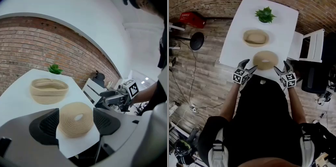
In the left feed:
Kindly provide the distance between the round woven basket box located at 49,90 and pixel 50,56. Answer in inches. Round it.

24 in

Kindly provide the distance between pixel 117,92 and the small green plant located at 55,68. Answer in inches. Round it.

18 in

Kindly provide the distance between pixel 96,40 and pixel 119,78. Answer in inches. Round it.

96 in

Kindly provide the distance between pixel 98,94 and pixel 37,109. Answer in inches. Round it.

28 in

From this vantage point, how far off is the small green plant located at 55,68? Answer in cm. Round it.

34 cm

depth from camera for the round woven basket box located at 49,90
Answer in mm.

178 mm

